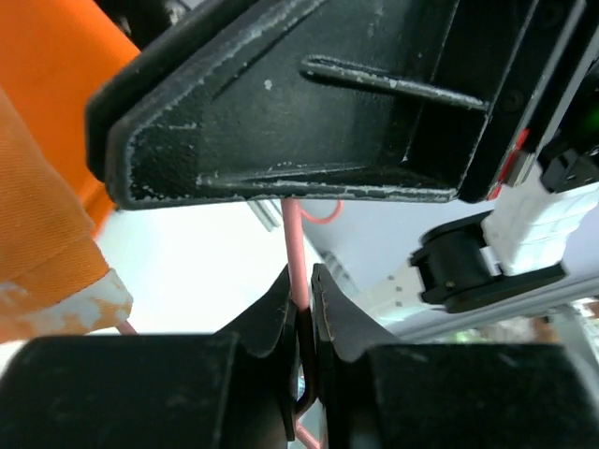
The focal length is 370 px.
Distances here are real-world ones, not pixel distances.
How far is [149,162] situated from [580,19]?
9.5 centimetres

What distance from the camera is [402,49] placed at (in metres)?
0.08

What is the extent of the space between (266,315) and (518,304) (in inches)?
33.77

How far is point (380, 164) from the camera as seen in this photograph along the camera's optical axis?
0.304ft

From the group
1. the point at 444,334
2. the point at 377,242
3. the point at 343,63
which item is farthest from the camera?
the point at 377,242

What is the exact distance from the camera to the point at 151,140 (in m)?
0.05

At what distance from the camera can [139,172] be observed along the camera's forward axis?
0.172ft

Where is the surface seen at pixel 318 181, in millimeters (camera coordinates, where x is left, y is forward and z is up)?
(-3, 76, 9)

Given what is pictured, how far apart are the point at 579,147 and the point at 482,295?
0.23 m

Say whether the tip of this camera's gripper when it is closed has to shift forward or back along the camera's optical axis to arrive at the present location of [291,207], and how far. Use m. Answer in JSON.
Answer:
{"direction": "back", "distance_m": 0.056}

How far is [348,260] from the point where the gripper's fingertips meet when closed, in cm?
80.3

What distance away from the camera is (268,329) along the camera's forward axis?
82 mm

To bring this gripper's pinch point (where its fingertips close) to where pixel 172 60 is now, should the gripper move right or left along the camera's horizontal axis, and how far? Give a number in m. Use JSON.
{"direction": "left", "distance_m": 0.020}

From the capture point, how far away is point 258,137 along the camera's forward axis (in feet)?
0.21

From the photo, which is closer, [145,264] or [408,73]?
[408,73]

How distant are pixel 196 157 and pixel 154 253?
543mm

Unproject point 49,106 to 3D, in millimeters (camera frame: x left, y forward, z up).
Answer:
(208, 295, 97)

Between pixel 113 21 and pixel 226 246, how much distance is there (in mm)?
395

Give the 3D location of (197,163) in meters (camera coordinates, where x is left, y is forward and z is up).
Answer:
(0.017, 0.058, 0.010)

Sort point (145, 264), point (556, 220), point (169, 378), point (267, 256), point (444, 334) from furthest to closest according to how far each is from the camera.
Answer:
1. point (444, 334)
2. point (267, 256)
3. point (145, 264)
4. point (556, 220)
5. point (169, 378)

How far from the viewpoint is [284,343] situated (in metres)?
0.08

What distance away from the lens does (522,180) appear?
0.312ft

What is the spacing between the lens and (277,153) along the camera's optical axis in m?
0.07

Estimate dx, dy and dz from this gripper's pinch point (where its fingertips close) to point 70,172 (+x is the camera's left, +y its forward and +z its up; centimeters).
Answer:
(20.4, 16.6, 6.5)

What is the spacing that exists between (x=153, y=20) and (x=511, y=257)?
1.390 ft

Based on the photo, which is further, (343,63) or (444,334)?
(444,334)
